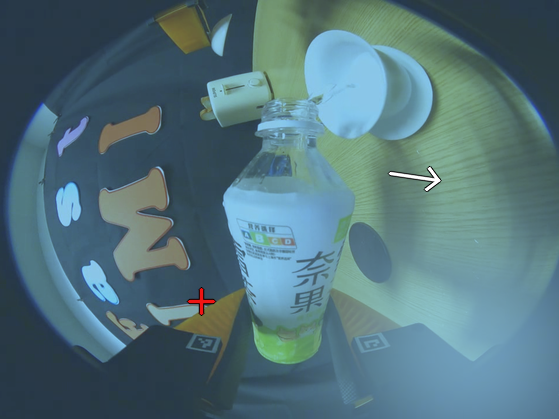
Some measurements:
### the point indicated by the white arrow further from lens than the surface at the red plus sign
no

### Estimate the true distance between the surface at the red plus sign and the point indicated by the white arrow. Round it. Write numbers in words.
twenty-five inches

